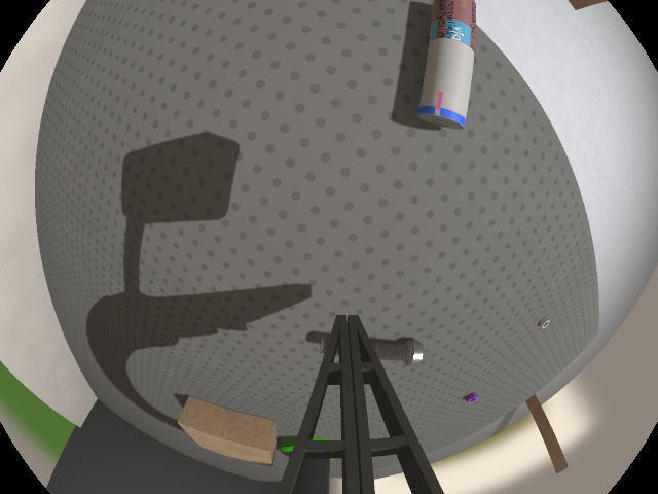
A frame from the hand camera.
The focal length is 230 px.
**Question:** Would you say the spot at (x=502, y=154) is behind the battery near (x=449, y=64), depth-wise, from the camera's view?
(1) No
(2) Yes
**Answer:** (2)

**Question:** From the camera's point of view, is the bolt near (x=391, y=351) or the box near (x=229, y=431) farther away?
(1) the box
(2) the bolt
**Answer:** (1)

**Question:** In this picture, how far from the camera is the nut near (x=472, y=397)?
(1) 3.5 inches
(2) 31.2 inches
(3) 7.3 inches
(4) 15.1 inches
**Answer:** (3)

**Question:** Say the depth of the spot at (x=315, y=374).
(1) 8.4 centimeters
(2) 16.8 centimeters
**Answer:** (2)

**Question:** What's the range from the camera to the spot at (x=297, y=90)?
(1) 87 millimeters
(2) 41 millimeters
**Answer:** (1)

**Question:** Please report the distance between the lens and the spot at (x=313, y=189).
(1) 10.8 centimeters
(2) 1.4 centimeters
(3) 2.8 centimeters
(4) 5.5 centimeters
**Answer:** (1)

